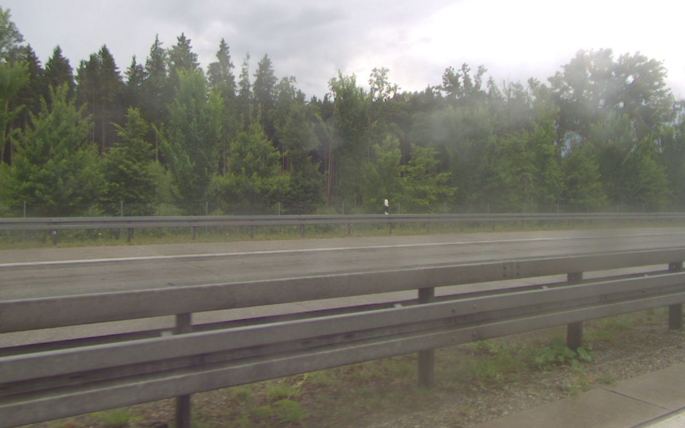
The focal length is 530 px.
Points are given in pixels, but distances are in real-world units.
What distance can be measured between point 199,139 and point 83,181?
14.7ft

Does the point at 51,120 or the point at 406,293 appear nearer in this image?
the point at 406,293

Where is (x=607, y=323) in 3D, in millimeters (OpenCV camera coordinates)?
(3005, 1193, 6646)

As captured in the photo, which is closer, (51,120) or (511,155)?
(51,120)

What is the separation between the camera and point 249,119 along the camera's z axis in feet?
69.1

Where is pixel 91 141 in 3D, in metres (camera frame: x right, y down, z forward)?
(-8.36, -2.30, 16.85)

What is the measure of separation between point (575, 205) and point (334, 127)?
17206mm

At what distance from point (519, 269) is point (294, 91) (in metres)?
64.9

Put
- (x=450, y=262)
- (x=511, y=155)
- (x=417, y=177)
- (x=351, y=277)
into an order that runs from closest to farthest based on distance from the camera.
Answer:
(x=351, y=277) → (x=450, y=262) → (x=417, y=177) → (x=511, y=155)

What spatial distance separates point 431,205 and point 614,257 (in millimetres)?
21675

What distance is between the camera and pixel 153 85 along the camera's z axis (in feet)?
234

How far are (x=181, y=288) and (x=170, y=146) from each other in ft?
56.4

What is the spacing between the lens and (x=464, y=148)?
2765 centimetres

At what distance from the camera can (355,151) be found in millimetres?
24220

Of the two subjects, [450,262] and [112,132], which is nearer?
[450,262]

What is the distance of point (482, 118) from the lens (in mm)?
28179

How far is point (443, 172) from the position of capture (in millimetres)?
26837

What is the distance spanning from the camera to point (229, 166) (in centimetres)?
2066

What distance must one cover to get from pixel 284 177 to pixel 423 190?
312 inches

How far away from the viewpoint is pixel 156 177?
18.2 m

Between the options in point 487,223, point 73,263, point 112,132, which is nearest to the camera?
point 73,263

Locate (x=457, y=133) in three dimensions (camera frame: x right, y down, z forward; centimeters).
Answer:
(577, -395, 2800)

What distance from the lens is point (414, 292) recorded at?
429 cm
